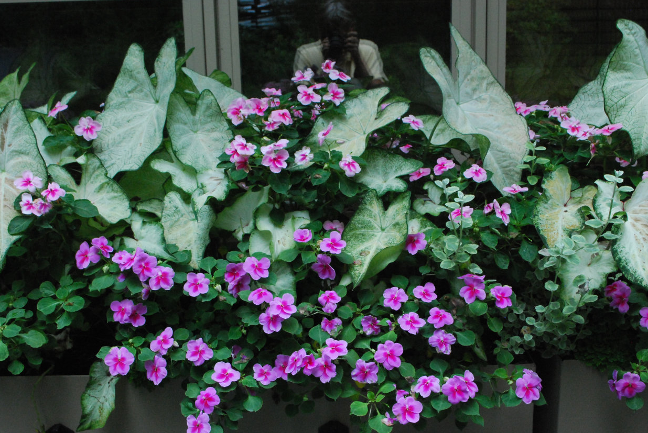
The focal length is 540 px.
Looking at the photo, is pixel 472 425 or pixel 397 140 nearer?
pixel 472 425

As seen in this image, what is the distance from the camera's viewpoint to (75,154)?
1.32m

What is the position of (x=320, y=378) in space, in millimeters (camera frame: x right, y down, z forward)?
(-7, 312, 1031)

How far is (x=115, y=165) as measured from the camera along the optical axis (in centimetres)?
129

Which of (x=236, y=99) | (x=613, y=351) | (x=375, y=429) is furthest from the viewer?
(x=236, y=99)

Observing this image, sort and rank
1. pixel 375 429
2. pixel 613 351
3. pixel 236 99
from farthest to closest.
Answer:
pixel 236 99
pixel 613 351
pixel 375 429

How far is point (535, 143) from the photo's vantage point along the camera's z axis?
51.1 inches

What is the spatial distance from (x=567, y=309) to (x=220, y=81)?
3.44 feet

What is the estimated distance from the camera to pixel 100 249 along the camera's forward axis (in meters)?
1.11

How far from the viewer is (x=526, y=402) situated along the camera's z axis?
3.43ft

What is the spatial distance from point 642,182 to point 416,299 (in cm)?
55

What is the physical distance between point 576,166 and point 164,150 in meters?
1.05

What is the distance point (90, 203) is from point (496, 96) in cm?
97

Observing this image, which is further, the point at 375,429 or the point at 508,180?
the point at 508,180

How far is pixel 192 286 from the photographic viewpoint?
1070mm

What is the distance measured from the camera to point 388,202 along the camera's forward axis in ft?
4.33

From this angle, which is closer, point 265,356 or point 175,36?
point 265,356

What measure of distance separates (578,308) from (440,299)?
289mm

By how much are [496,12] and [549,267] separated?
908 mm

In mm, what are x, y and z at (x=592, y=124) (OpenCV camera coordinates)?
(697, -240, 1396)

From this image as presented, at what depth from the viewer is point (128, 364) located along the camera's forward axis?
3.45 ft

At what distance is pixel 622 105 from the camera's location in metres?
1.22

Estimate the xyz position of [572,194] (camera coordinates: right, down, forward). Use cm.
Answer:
(56, -5, 122)
